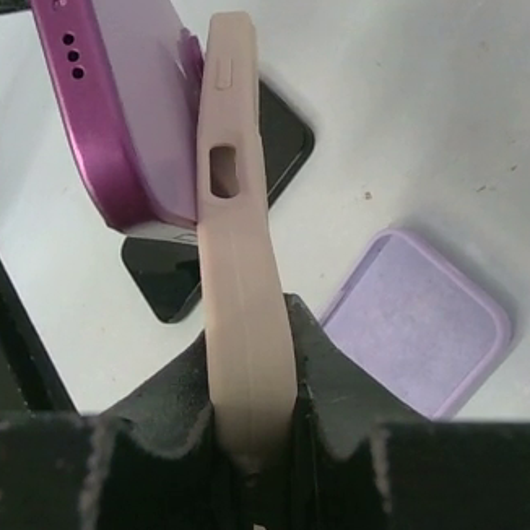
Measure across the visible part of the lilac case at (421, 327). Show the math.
Physical span ≈ 7.9 cm
Opposite edges: (351, 271), (484, 378)
Span in the image = √((484 - 351)² + (378 - 271)²) = 171 px
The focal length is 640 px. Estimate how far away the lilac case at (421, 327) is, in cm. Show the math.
Depth = focal length · physical span / span in the image = 640 · 7.9 / 171 = 29.6 cm
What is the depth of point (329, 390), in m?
0.088
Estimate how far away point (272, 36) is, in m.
0.369
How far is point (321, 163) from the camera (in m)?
0.334
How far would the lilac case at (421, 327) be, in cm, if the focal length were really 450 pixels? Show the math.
Depth = focal length · physical span / span in the image = 450 · 7.9 / 171 = 20.8 cm
